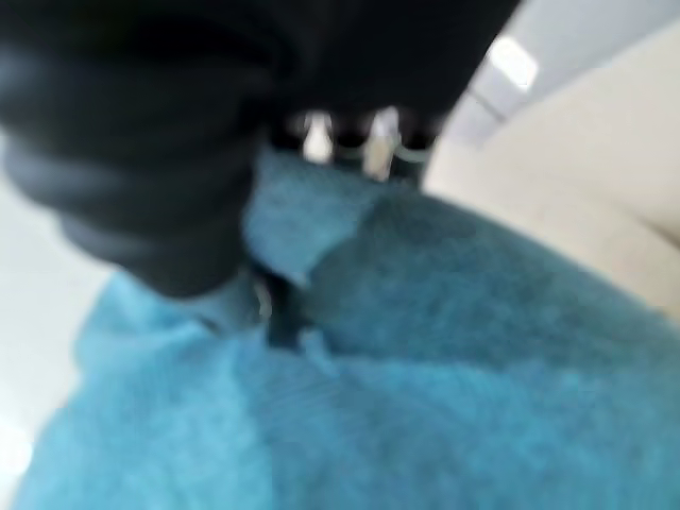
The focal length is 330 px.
Can you tell how far point <142, 220> is from the camera? (in cm) Number only.
=> 6.1
Distance of point <486, 300> relative to point <187, 255>? (in cm) Number only.
=> 8.0
From this vantage point, how far off is point <339, 342>? (in cm) Number only.
=> 9.8
Give the 3D distance separating point <520, 426> and point <90, 383>. (in cm) Number only.
=> 12.3
